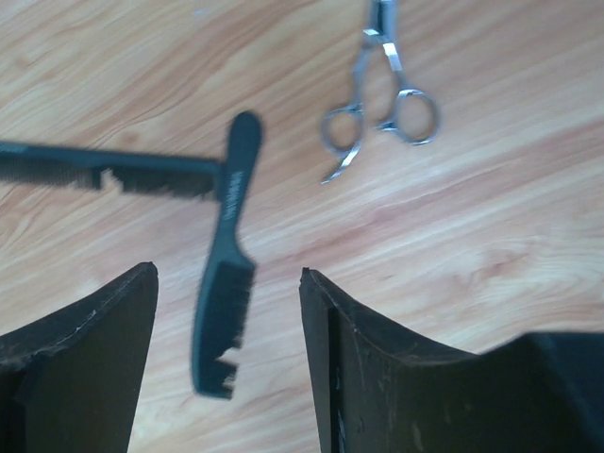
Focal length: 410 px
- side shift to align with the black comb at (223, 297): 8 millimeters left
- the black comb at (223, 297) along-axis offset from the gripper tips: 55 millimeters
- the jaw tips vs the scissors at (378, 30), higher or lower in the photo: lower
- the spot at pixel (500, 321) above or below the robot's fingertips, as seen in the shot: below
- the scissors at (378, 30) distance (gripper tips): 149 millimeters
